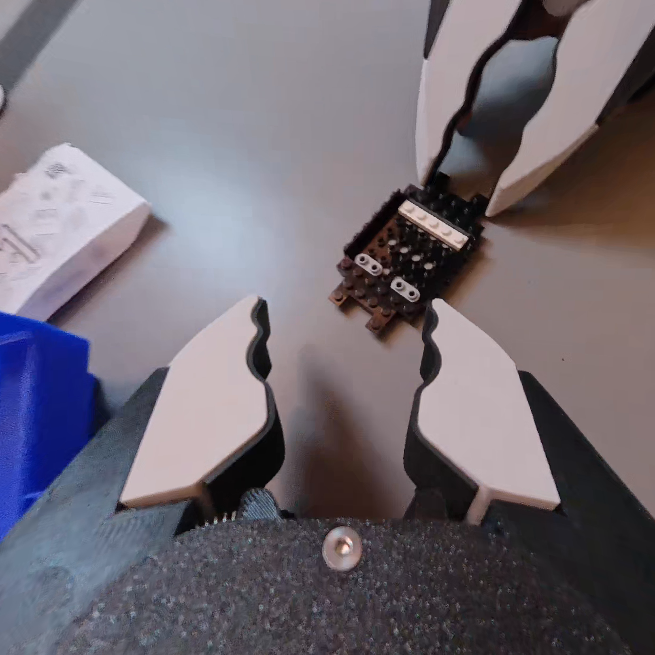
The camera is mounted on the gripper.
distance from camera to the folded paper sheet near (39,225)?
Roughly 208 mm.
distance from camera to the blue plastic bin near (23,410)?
Roughly 125 mm.
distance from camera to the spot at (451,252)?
Roughly 163 mm.
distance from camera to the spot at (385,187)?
Roughly 190 mm.
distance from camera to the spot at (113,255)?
Roughly 200 mm.
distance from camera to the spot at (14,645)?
Roughly 46 mm.
